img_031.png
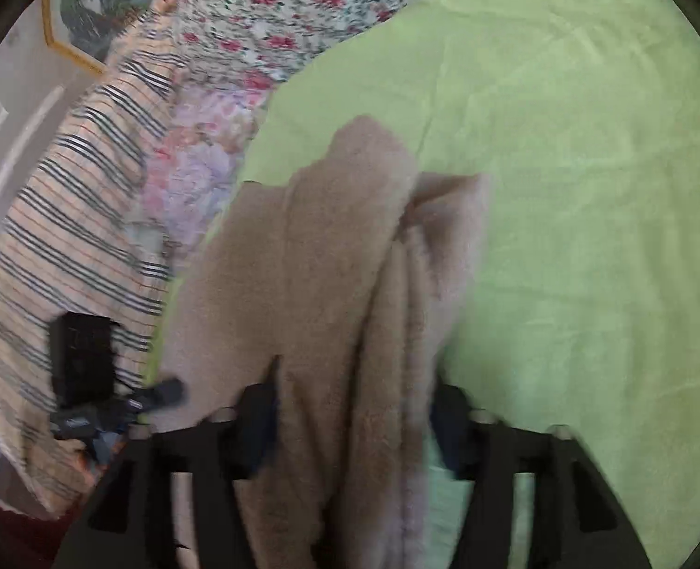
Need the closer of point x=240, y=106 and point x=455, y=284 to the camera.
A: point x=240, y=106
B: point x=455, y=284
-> B
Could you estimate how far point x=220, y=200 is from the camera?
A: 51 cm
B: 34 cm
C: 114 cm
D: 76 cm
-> A
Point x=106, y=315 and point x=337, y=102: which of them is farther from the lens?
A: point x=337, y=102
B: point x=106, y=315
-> B
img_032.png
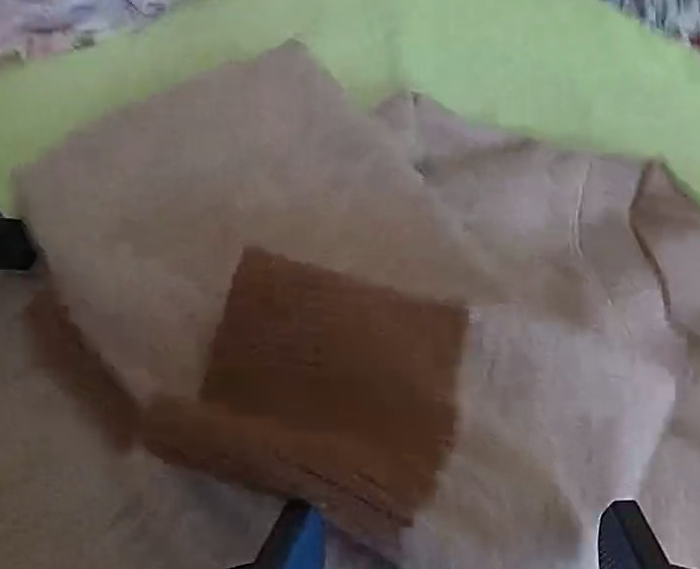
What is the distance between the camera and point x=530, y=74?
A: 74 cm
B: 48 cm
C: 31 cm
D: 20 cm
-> C
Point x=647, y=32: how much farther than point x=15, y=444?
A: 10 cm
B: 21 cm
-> B
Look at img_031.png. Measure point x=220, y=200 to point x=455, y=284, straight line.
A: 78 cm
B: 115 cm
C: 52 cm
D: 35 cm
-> C
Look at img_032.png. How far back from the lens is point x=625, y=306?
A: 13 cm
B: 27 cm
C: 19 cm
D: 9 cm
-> C
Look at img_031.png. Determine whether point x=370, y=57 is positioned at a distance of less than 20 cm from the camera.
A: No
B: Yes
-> A
